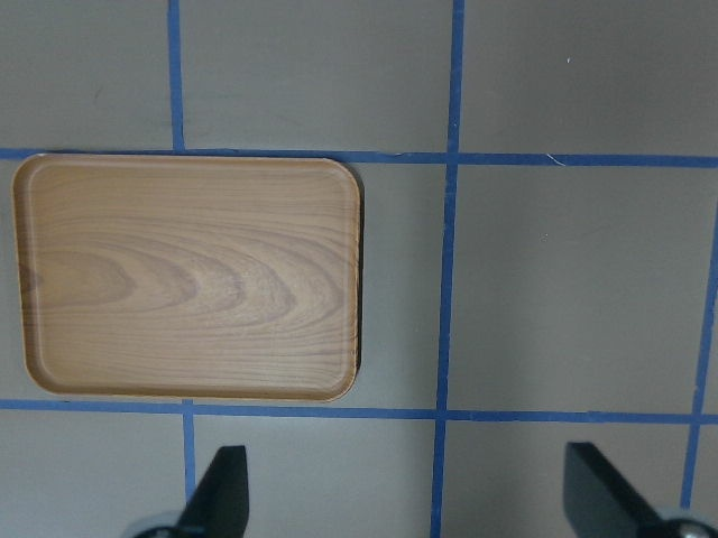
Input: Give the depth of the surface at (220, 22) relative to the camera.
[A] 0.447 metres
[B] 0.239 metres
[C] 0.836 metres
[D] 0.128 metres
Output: A
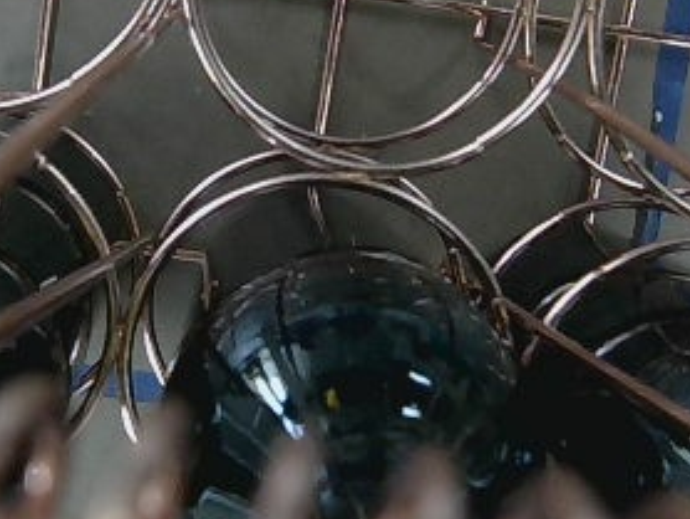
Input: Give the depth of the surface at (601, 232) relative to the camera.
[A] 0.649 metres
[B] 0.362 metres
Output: B
